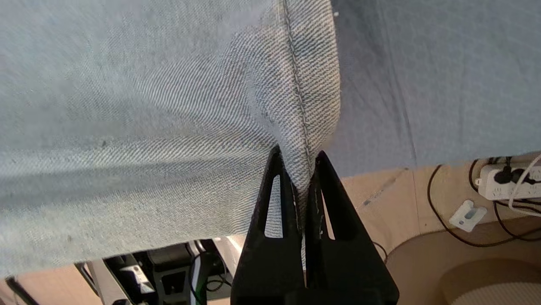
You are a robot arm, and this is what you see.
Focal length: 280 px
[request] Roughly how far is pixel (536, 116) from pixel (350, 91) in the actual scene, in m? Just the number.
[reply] 0.127
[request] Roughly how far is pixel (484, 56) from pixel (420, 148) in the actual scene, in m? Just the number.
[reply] 0.068
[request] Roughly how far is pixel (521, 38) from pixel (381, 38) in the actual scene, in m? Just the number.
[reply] 0.079
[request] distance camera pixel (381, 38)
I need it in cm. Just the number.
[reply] 16.1
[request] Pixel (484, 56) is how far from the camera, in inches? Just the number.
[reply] 6.3
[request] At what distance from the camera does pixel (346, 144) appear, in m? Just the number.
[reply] 0.195
